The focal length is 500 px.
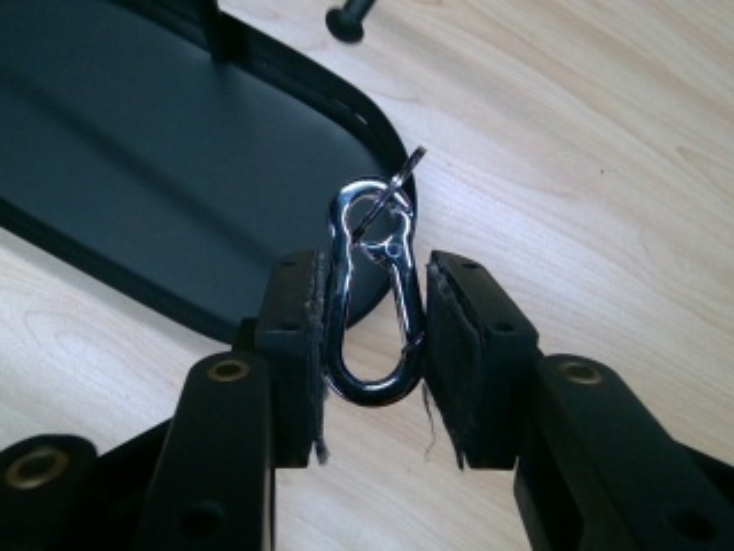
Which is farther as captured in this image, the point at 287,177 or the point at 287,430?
the point at 287,177

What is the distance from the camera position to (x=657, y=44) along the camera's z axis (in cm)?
32.4

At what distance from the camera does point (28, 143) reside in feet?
0.874

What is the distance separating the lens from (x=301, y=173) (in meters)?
0.286

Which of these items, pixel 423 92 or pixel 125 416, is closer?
pixel 125 416

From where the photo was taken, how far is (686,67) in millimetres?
326

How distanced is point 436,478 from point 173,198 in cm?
21.9

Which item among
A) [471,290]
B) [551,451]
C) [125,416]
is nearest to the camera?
[551,451]

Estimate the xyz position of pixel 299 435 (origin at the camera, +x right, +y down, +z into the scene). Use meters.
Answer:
(-0.011, 0.026, 0.080)

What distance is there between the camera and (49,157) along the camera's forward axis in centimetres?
26.7

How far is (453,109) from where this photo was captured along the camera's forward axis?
0.996ft

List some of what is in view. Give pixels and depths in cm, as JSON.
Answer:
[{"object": "tray", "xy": [21, 200], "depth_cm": 26.4}]

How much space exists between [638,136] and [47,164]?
0.352 meters

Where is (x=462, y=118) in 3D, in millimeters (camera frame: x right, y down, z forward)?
(57, -95, 304)

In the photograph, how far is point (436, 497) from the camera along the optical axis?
0.286 meters

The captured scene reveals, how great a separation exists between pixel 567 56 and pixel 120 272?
297 mm

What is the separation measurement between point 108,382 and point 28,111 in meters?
0.160

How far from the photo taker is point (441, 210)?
29.8 cm
